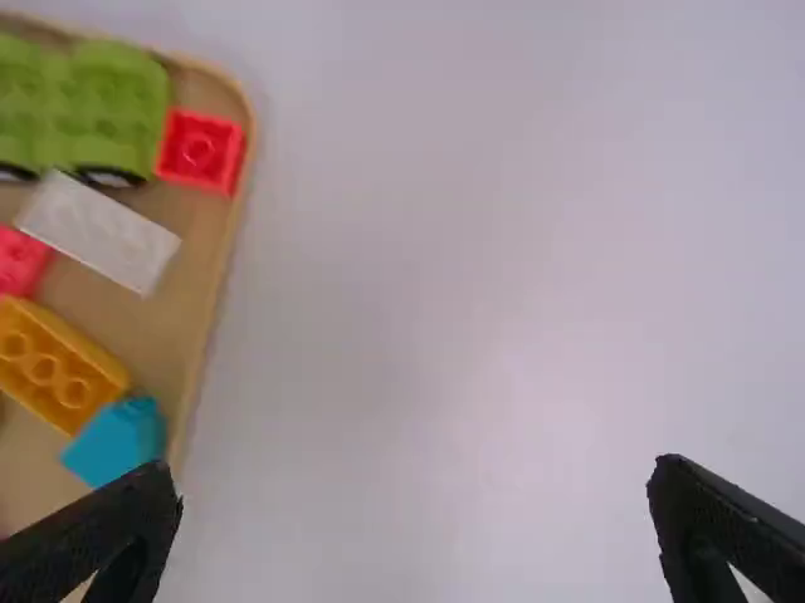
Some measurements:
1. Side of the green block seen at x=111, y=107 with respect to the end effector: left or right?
left
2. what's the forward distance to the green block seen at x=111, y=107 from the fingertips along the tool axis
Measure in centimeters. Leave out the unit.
16.5
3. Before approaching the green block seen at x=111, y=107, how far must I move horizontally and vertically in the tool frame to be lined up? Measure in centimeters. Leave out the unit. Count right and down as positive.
-13.6, -5.7
